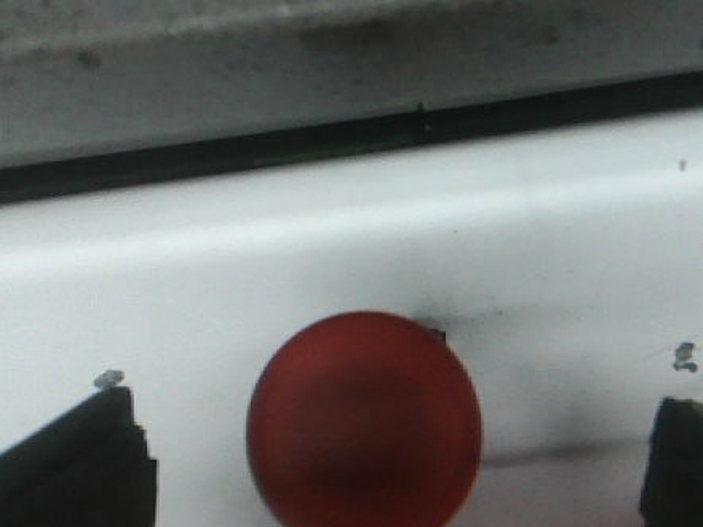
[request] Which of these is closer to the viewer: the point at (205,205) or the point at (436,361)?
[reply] The point at (436,361) is closer.
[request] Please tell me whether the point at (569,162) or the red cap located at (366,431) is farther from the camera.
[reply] The point at (569,162) is deeper.
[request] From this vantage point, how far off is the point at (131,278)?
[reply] Roughly 214 millimetres.
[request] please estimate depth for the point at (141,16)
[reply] Around 122 millimetres.
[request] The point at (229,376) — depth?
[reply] Roughly 206 millimetres.
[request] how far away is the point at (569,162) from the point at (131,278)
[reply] Straight line: 121 millimetres.
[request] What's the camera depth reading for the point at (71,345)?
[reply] Roughly 213 millimetres.
